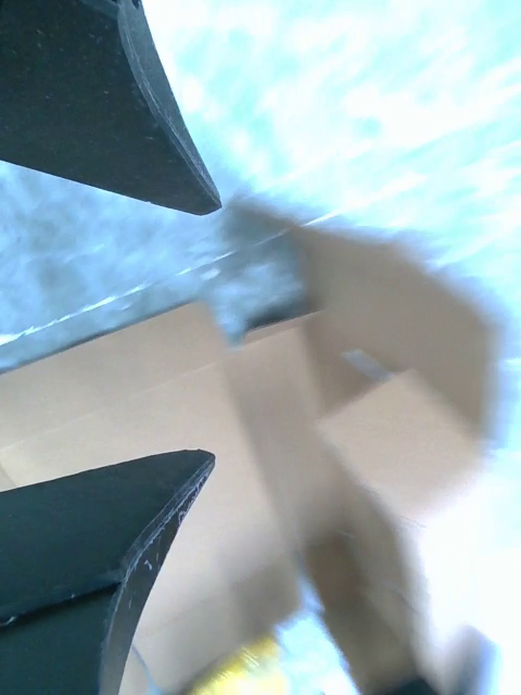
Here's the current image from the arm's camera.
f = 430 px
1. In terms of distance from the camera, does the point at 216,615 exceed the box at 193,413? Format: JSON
{"answer": true}
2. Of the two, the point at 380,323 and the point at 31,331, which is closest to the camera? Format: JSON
{"answer": "point at 380,323"}
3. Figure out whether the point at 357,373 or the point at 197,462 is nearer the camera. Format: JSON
{"answer": "point at 197,462"}
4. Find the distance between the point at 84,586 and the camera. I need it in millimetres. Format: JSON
{"answer_mm": 64}
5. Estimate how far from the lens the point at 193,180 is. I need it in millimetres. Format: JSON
{"answer_mm": 122}
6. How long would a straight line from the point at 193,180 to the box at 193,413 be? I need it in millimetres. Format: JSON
{"answer_mm": 234}
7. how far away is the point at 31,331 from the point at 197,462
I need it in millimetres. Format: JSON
{"answer_mm": 183}
